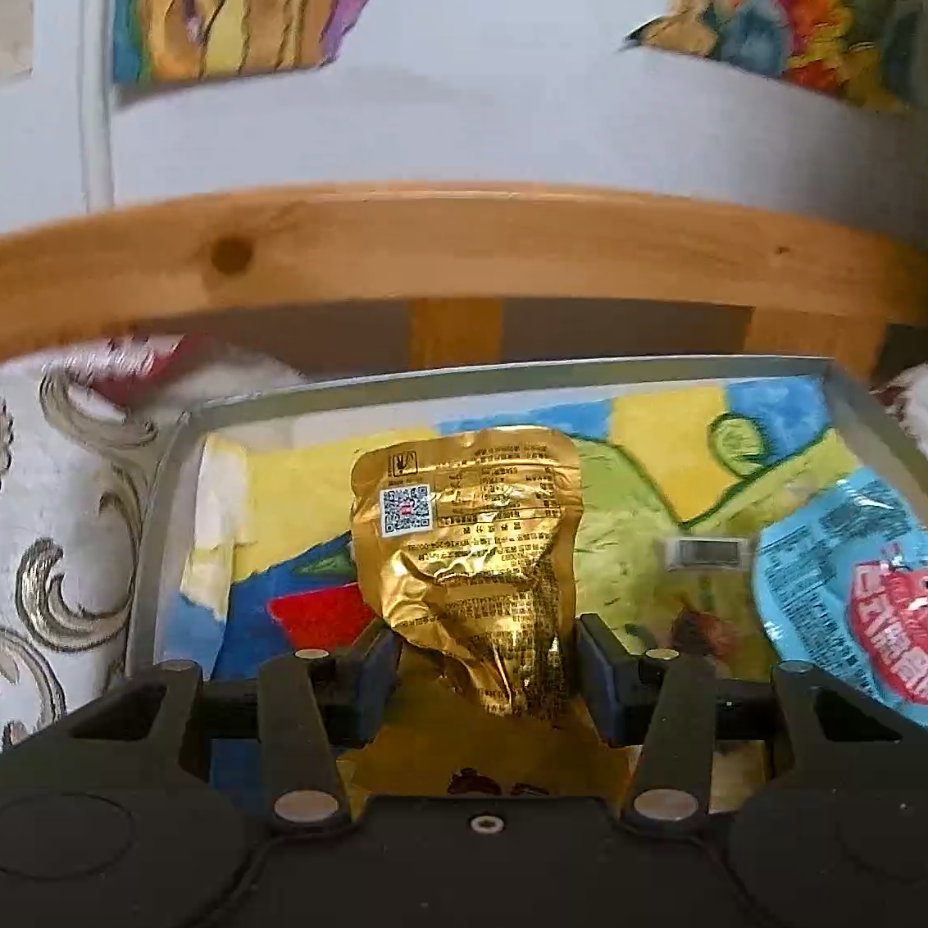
Is the gold packet at column 464, row 525 narrow enough to go between the gripper's fingers at their full opening of 10 cm?
Answer:
Yes
Would a person carrying the blue packet at column 856, row 592 over to the gold packet at column 464, row 525 have to move it toward the right or the left side of the photo?
Answer:
Left
